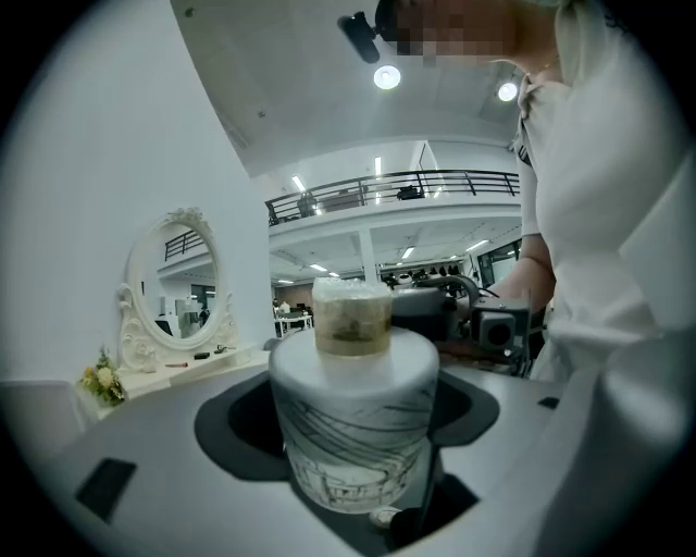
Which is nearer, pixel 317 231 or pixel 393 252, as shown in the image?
pixel 317 231

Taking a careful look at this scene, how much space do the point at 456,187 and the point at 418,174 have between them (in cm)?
88.6

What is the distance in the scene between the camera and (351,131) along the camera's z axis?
10.323ft

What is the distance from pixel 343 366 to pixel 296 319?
4.719 metres

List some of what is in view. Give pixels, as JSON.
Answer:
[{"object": "oval mirror", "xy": [173, 277]}]

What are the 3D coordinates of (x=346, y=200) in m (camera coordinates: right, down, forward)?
(-0.055, -1.775, 3.423)

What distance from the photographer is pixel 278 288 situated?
18.419ft

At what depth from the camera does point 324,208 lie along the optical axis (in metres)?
3.380

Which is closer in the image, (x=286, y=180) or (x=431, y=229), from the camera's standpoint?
(x=431, y=229)

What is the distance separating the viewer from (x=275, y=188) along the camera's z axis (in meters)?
4.678

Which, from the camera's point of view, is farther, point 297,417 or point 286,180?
point 286,180

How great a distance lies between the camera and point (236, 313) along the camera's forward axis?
0.886 metres

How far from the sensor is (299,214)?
3585mm

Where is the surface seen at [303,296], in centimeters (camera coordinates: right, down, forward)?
(-152.4, 54.7, 543.0)

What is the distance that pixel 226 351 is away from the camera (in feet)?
2.234

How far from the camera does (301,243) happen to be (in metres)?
3.509

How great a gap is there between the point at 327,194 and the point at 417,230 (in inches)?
85.72

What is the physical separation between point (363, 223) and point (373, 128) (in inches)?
100.14
